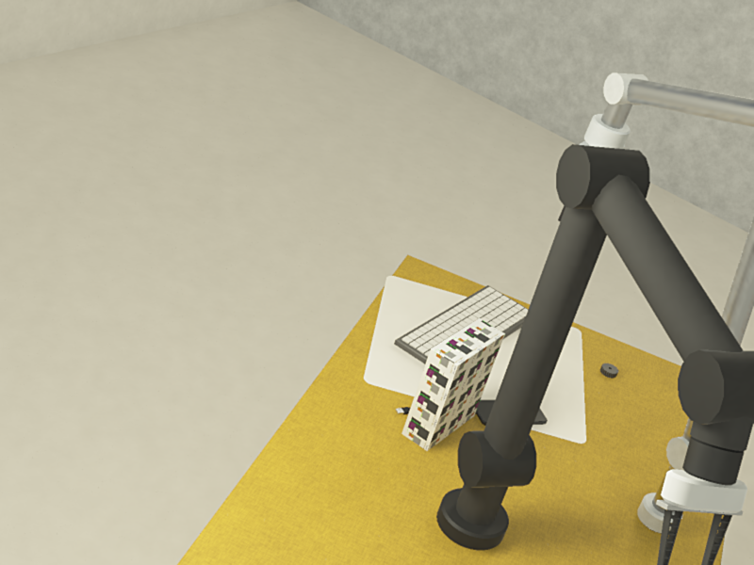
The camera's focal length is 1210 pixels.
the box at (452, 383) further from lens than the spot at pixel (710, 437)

yes

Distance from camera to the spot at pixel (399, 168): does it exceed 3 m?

yes

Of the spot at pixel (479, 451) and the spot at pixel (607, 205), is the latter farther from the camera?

no

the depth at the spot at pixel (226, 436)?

3.38 m

